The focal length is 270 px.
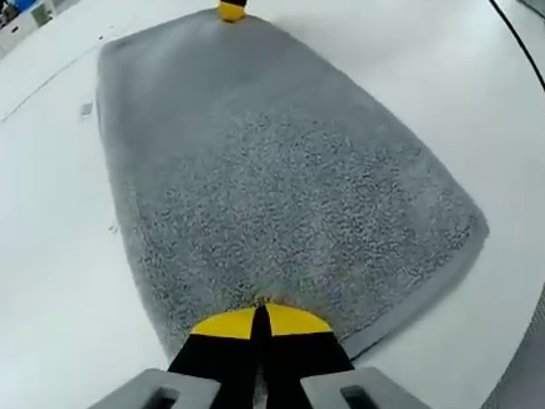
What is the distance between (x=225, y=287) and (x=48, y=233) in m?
0.155

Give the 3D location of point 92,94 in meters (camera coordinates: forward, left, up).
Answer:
(0.221, 0.196, 0.115)

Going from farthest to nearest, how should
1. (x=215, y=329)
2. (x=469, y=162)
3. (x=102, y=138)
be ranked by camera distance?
(x=102, y=138) > (x=469, y=162) > (x=215, y=329)

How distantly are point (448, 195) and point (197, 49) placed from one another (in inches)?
9.08

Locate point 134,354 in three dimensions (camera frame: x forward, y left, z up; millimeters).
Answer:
(117, 76, -85)

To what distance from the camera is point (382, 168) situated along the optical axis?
14.0cm

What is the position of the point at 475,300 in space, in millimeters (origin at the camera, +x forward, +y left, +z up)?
(118, -122, -61)

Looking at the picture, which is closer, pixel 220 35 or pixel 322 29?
pixel 220 35

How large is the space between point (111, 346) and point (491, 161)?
11.75 inches

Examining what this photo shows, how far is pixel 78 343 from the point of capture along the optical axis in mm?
118

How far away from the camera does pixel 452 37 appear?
0.824 feet

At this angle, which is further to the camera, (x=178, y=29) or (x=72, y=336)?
(x=178, y=29)

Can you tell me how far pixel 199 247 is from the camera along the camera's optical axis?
0.129 metres

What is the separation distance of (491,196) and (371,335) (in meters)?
0.137

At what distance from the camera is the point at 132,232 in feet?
0.446

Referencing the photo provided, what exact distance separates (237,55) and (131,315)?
0.677 ft

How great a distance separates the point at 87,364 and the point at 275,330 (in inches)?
5.13

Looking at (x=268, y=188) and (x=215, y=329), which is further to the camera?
(x=268, y=188)

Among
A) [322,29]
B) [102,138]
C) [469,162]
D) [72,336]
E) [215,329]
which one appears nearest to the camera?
[215,329]

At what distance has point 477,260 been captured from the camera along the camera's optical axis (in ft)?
0.421

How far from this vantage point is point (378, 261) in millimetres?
120

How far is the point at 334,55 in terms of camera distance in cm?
21.8

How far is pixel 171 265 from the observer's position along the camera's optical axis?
125mm
